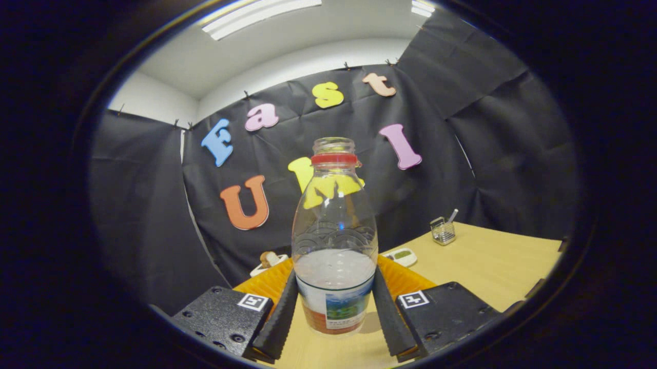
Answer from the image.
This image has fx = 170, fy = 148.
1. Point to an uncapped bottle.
column 334, row 241
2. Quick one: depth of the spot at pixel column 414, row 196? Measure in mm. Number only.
824
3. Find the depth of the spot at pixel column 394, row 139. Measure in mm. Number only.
863
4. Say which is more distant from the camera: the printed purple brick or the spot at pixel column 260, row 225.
Not in the image
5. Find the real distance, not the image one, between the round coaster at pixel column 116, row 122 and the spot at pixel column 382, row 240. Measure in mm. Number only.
Not in frame
